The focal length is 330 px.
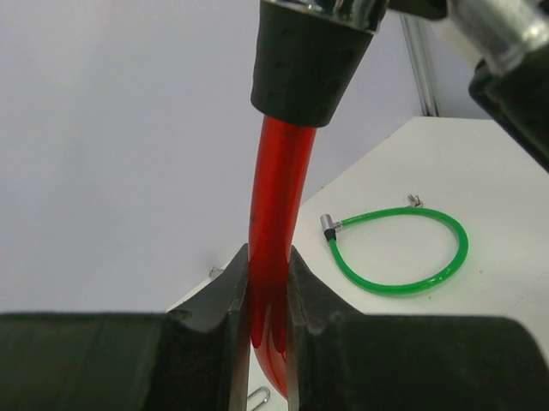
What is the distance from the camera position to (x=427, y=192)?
23.96 inches

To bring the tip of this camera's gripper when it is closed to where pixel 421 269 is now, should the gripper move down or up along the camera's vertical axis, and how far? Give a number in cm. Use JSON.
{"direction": "down", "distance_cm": 6.7}

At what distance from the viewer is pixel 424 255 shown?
498 mm

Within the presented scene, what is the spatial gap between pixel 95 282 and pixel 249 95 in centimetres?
44.6

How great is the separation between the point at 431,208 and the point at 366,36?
0.56 meters

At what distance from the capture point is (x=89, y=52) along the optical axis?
496 mm

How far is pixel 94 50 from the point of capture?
49.8 cm

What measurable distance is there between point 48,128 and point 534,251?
704mm

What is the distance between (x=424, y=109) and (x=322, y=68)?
908 millimetres

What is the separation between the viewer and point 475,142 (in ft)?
2.17

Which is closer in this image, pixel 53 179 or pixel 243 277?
pixel 243 277

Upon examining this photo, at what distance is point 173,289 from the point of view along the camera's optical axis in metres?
0.67

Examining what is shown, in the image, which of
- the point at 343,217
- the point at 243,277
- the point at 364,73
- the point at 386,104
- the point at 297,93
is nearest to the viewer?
the point at 297,93

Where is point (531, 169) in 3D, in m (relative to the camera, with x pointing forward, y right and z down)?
(0.536, 0.415, -0.066)

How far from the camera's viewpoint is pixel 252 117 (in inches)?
25.60

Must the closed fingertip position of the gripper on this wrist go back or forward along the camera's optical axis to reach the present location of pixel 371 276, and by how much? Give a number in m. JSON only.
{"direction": "forward", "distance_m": 0.363}

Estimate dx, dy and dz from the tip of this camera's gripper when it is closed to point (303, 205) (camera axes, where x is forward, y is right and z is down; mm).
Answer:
(616, 65, -30)

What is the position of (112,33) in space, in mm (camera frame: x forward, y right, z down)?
(503, -250, -270)

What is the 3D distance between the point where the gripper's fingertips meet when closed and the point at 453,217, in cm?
47.8

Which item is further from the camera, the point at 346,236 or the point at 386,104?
the point at 386,104

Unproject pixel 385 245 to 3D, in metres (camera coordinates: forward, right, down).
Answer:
(0.550, 0.180, 0.058)

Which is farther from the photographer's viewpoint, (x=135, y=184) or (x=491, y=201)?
(x=135, y=184)

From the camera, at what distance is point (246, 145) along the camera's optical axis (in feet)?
2.17

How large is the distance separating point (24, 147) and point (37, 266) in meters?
0.20

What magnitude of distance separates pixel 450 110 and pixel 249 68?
525mm

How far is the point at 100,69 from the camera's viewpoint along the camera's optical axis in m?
0.51

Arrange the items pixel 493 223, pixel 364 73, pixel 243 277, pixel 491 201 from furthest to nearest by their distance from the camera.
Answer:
pixel 364 73
pixel 491 201
pixel 493 223
pixel 243 277
